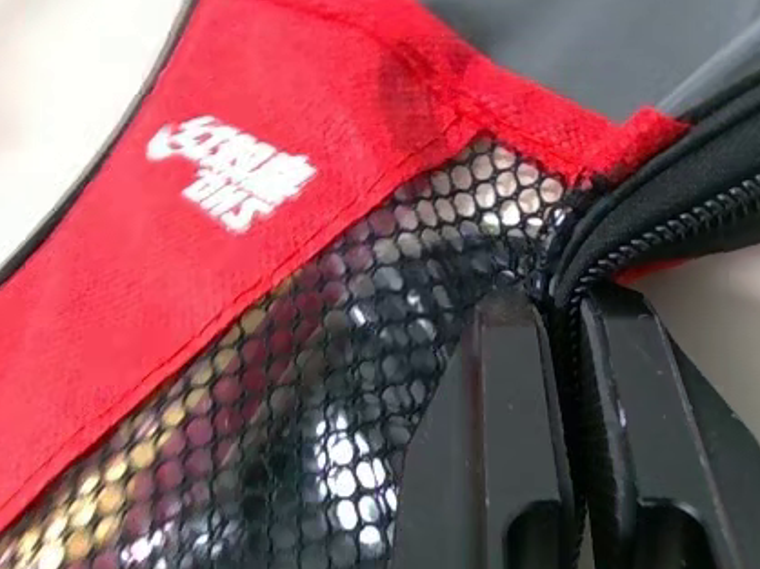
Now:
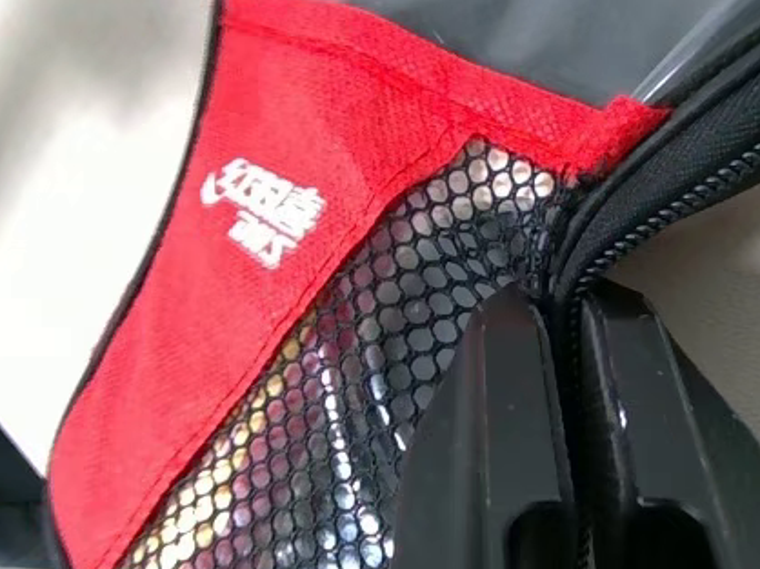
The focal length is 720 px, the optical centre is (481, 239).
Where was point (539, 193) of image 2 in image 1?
moved
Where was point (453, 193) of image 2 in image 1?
moved
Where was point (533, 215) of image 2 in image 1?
moved
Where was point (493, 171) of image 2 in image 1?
moved
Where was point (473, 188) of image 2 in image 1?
moved
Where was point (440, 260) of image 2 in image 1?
moved
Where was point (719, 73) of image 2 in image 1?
on the gripper
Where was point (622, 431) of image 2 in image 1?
on the gripper
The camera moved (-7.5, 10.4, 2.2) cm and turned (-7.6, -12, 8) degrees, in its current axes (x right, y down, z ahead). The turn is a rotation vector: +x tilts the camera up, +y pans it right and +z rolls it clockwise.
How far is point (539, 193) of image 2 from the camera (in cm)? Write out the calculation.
In image 1: it moved, so can't triangulate
Depth ≈ 9.7 cm
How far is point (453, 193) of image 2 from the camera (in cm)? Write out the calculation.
In image 1: it moved, so can't triangulate
Depth ≈ 10.5 cm
